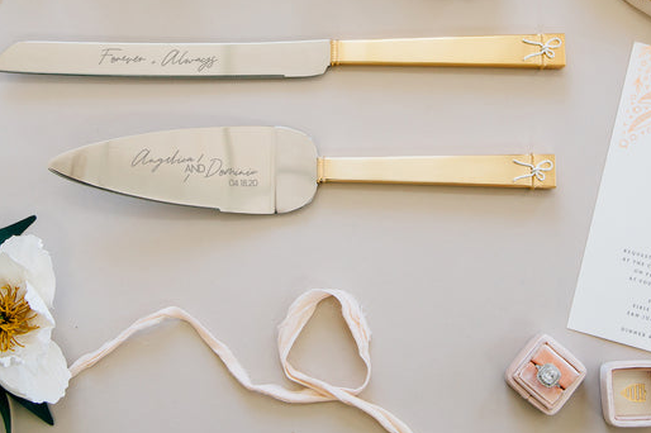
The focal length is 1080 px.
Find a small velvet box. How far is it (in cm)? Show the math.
Pixel: (545, 374)
Opposite edges: (521, 351), (570, 396)
Size in pixels = sqrt((570 - 521)^2 + (396 - 351)^2) = 67 px
True size ≈ 3.9 cm
Distance = focal length * true size / size in pixels = 1080 * 3.9 / 67 = 62.9 cm
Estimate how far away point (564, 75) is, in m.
0.68
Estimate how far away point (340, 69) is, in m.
0.68
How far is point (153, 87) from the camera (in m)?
0.69
